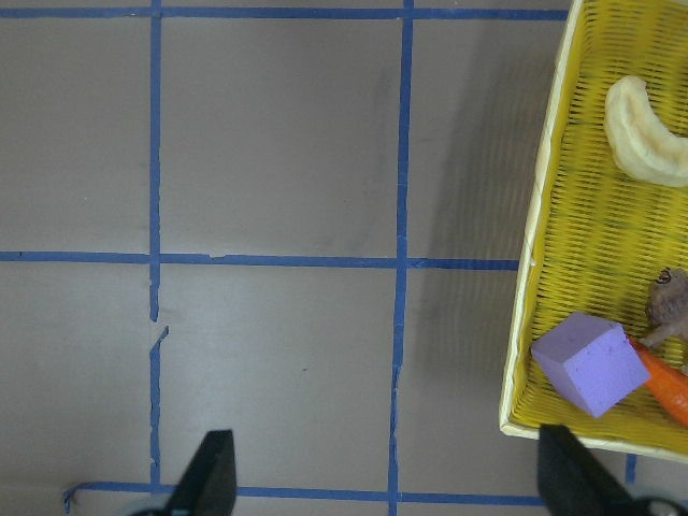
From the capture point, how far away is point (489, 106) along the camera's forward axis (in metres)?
0.471

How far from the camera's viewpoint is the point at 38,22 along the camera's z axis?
0.477m

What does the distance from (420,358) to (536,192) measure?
0.192 m

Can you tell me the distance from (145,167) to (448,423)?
389 millimetres

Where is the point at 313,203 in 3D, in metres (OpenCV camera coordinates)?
(-0.031, -0.054, 0.482)

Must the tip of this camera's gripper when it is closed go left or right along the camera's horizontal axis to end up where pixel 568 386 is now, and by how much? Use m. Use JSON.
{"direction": "right", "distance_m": 0.179}

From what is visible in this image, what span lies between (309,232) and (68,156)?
0.247 m

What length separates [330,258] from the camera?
1.593ft

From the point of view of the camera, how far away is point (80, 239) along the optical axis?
493 mm

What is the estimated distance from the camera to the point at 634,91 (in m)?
0.431

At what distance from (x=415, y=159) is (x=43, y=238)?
14.73 inches

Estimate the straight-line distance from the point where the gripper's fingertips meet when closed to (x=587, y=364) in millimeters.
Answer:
314

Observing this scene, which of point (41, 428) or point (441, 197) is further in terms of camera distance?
point (41, 428)

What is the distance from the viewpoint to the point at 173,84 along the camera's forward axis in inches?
18.82

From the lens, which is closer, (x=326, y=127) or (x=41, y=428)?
(x=326, y=127)

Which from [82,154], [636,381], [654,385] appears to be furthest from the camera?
[82,154]

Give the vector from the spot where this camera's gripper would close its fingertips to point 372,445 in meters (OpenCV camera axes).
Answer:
(0.015, 0.128, 0.338)

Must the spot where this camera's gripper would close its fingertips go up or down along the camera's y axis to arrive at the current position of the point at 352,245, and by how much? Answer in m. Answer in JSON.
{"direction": "up", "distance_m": 0.071}

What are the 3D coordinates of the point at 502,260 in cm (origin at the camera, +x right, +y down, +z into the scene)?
(15.2, 0.1, 48.1)

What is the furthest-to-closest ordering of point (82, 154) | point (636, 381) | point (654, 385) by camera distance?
1. point (82, 154)
2. point (654, 385)
3. point (636, 381)

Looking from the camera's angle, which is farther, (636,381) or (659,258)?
(659,258)

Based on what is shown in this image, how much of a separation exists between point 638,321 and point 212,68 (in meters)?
0.473

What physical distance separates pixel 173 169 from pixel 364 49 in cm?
21.6

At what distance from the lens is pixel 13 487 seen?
51.6 cm

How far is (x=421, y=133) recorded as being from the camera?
47.4cm

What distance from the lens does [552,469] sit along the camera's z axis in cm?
13.6

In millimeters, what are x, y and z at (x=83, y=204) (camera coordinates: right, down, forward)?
(-258, -54, 490)
